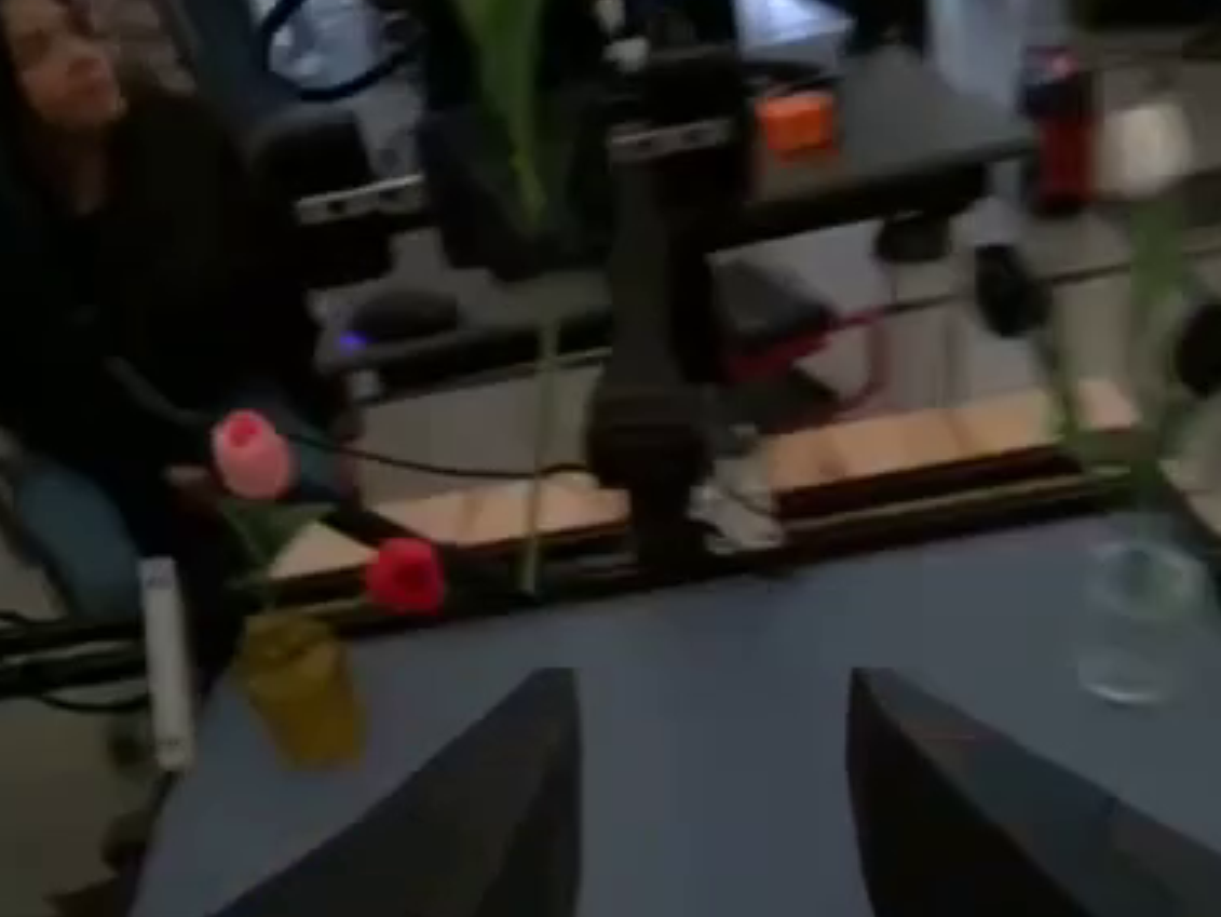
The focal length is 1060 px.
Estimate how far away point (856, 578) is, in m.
0.78
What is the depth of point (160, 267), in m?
1.47
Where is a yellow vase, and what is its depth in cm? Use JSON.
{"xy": [293, 656], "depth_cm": 68.7}
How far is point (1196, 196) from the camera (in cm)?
308.9
